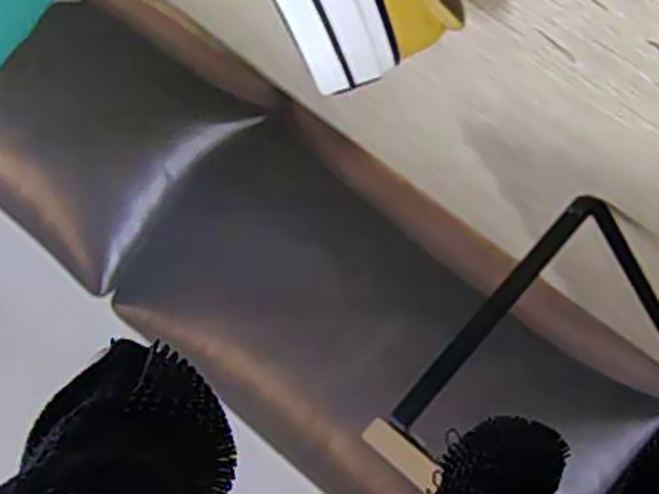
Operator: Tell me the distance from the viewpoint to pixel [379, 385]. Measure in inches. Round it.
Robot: Depth: 23 in.
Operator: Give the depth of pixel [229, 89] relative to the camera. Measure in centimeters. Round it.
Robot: Approximately 70 cm.
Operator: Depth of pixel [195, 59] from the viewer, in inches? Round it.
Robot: The camera is 28 in from pixel [195, 59].
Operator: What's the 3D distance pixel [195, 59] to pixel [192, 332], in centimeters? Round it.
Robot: Around 23 cm, point to point.
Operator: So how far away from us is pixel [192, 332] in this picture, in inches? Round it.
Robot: Pixel [192, 332] sits about 25 in away.
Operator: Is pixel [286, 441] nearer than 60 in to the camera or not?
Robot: yes
